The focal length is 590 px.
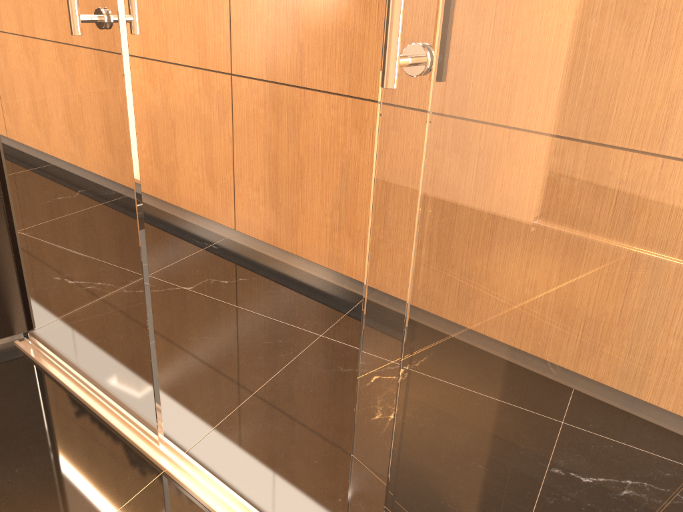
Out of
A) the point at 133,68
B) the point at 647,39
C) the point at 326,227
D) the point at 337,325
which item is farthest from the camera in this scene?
the point at 133,68

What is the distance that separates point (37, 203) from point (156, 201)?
191cm

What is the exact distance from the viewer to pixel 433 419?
3.37 feet

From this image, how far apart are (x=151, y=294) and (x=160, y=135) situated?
114 centimetres

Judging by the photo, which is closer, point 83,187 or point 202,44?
point 83,187

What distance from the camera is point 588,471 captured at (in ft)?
2.82

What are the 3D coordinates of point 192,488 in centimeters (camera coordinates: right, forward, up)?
(-43, 169, -66)

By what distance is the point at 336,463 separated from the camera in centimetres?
184

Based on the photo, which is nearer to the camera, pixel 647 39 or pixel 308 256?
pixel 647 39

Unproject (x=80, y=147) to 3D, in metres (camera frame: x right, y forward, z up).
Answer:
(-0.71, 1.62, 0.30)

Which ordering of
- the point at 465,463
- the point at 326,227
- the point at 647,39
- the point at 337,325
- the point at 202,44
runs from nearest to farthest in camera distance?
the point at 647,39 < the point at 465,463 < the point at 337,325 < the point at 326,227 < the point at 202,44

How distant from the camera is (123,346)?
1804mm

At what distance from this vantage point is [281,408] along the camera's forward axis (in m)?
2.06

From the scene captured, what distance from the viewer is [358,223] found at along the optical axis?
2669 mm

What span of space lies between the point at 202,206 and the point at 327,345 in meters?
1.38

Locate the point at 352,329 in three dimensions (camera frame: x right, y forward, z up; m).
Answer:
(0.05, 2.57, -0.32)

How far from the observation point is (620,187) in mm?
719

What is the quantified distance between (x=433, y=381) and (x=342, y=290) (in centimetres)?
191

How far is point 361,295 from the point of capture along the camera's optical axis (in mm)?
2859

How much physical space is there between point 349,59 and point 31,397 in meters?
1.76

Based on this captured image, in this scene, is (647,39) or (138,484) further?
(138,484)

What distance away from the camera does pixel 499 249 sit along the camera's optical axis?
2.78 ft

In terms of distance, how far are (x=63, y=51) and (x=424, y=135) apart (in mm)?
1106
